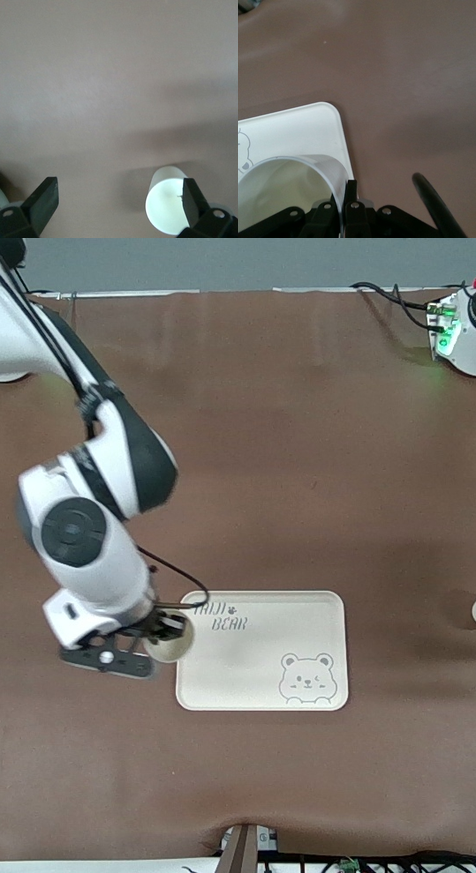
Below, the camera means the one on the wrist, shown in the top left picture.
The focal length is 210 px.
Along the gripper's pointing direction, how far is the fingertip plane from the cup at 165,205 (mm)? 109 millimetres
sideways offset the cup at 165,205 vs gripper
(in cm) Right: 5.2 centimetres
